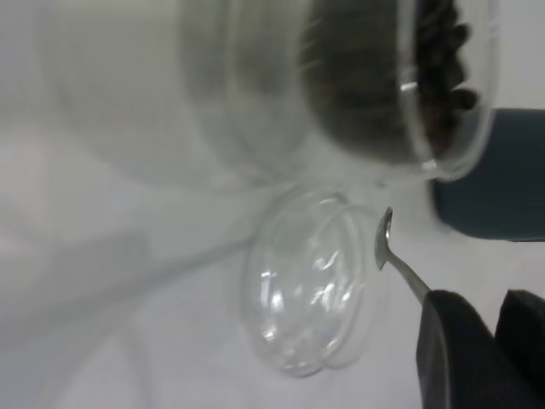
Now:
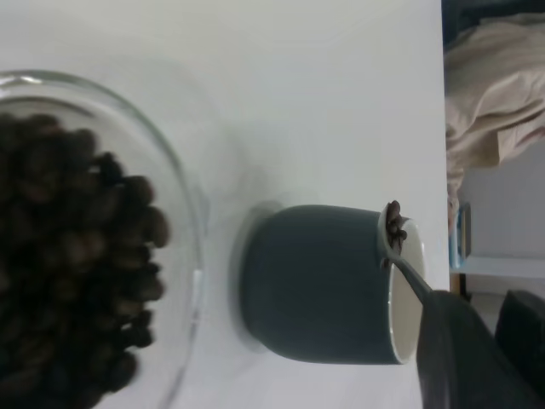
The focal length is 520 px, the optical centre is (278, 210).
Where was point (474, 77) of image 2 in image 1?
out of view
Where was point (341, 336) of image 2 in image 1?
[530, 205]
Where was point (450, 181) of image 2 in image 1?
out of view
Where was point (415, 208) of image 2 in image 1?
out of view
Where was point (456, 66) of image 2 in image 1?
out of view
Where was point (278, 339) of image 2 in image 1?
[467, 215]
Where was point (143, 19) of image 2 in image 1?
out of view
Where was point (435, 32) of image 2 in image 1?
out of view
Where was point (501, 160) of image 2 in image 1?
out of view
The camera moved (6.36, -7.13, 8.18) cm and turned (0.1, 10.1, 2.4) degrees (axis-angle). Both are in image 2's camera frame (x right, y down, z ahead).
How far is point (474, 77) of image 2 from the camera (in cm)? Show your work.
Same point in image 1: out of view, so can't triangulate
Depth: about 93.4 cm
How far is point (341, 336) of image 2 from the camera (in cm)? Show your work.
Same point in image 1: (530, 205)
Lens distortion: small
With the camera's turn undone = (530, 205) rotated by (-0.1, -10.1, -2.4) degrees = (424, 198)
Parallax in y = 198 - 336 = -138 px
Pixels from centre = 198 - 210 = -12 px
Depth = (focal length * move down - pixels from centre * move ahead) / parallax = (520 * (-7.13) - (-12) * 8.18) / (-138) = (-3707.6 - (-98.16)) / (-138) = -3609.44 / (-138) = 26.2 cm
